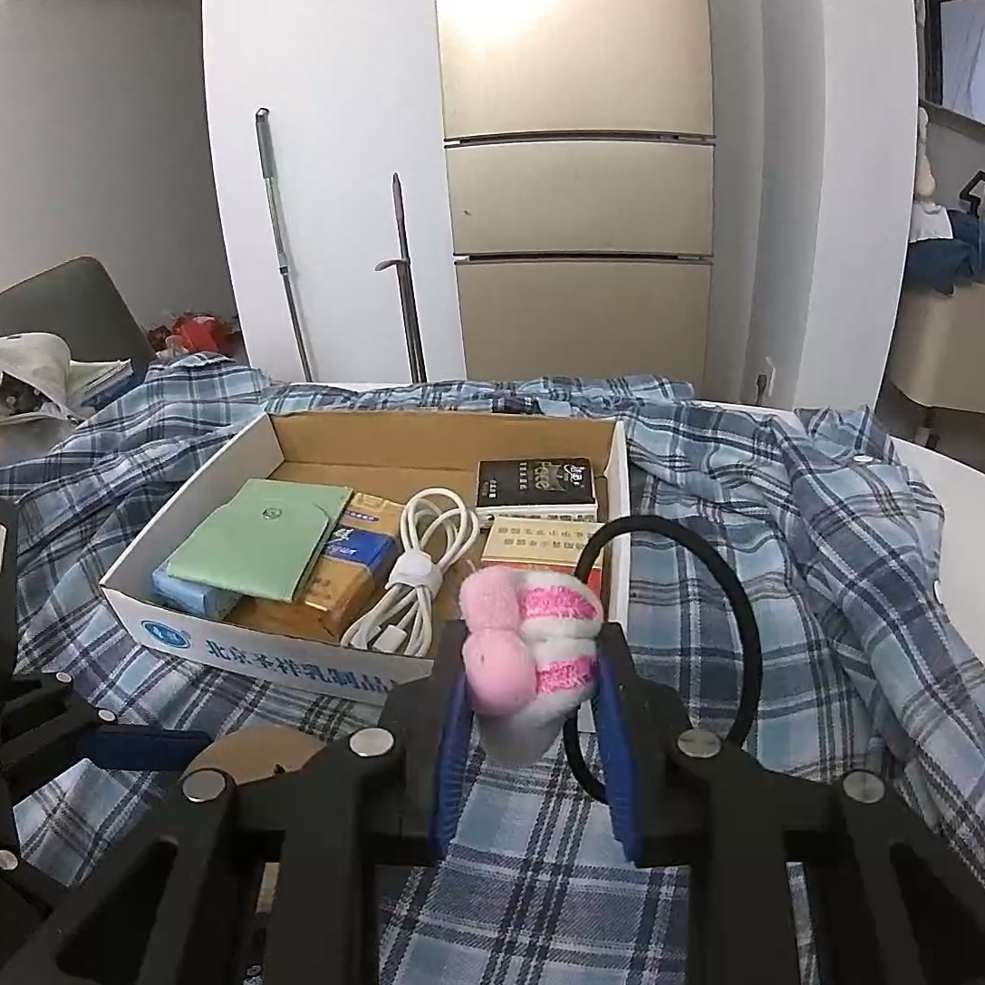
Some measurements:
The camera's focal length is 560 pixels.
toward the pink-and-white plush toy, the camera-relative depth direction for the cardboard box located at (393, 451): closer
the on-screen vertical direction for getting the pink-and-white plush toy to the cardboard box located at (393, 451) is up
